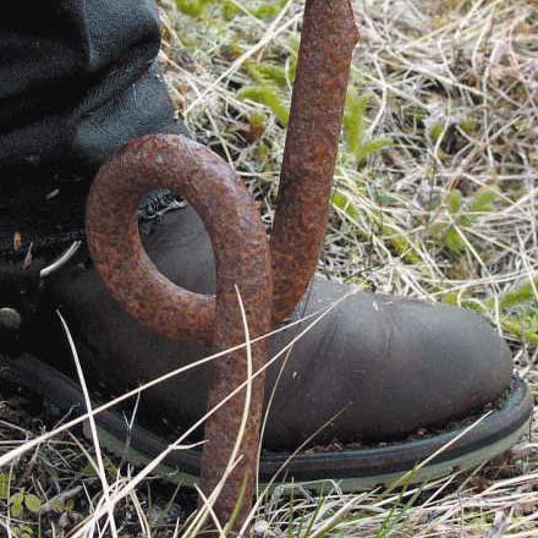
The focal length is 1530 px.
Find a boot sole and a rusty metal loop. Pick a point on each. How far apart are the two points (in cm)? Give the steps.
Boot sole: at (347, 462), depth ≈ 69.6 cm
Rusty metal loop: at (237, 234), depth ≈ 59.0 cm
Offset in the image plane ≈ 11.4 cm
Depth offset = 69.6 − 59.0 = 10.6 cm
Total distance = √(offset in the image plane² + depth offset²) = √(11.4² + 10.6²) = 15.6 cm
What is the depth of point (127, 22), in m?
0.664
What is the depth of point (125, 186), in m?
0.618
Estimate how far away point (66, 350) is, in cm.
70.8
